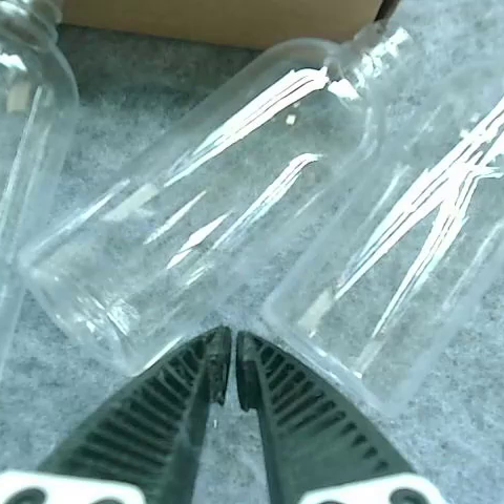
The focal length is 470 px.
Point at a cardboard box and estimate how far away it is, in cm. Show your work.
Position in the image: (246, 23)
Edges: (70, 24), (366, 24)
Size in pixels = 366 − 70 = 296 px
Actual size ≈ 9.1 cm
Distance from the camera = focal length × actual size / size in pixels = 470 × 9.1 / 296 = 14.4 cm
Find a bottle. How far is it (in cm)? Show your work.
Position in the image: (131, 270)
Edges: (63, 328), (409, 43)
Size in pixels = √((409 − 63)² + (328 − 43)²) = 448 px
Actual size ≈ 13.9 cm
Distance from the camera = focal length × actual size / size in pixels = 470 × 13.9 / 448 = 14.6 cm
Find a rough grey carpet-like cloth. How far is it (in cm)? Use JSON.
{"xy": [495, 427], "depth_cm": 13.6}
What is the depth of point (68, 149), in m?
0.145
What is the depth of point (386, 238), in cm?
14.4
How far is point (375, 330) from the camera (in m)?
0.139
